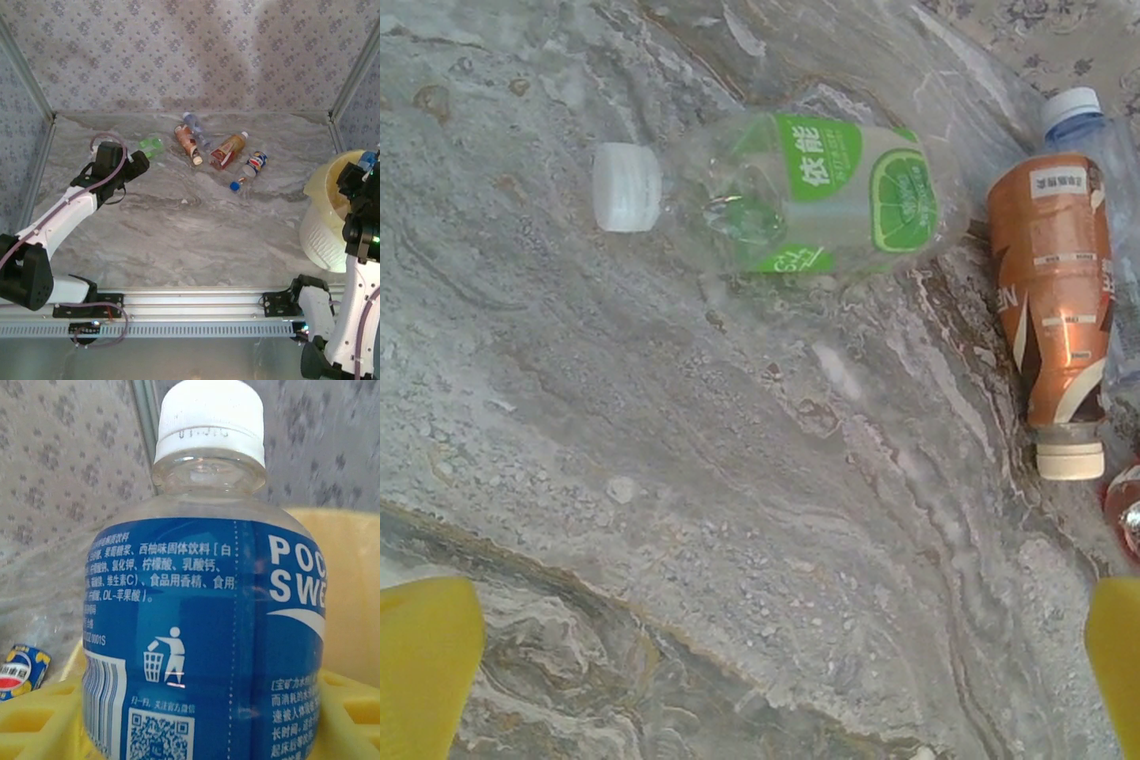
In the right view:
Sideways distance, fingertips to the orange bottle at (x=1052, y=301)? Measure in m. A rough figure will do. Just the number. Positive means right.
+0.13
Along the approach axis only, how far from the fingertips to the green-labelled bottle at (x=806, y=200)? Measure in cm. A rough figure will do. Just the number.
18
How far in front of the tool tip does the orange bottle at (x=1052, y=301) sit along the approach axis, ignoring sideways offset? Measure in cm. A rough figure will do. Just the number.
23
